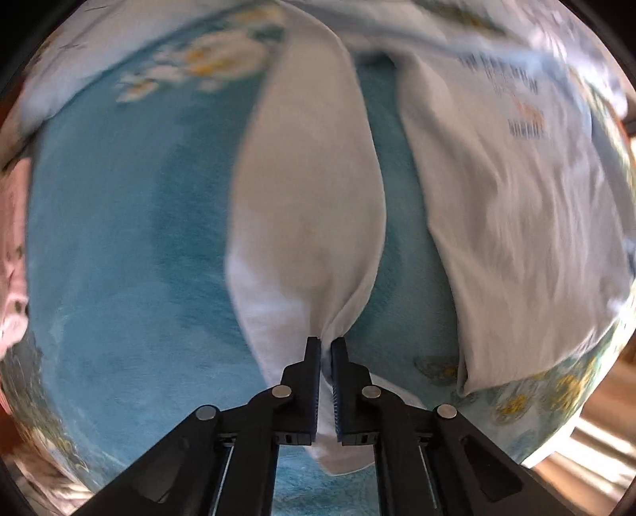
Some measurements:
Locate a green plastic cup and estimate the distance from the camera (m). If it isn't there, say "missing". missing
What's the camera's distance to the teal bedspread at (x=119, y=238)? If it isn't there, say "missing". Around 0.140 m
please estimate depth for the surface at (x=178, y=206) Around 0.149 m
